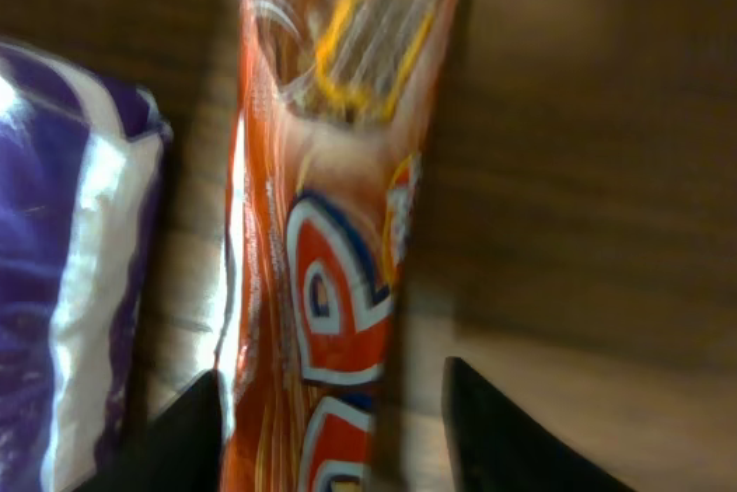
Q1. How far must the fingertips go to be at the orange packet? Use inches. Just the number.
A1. 2.7

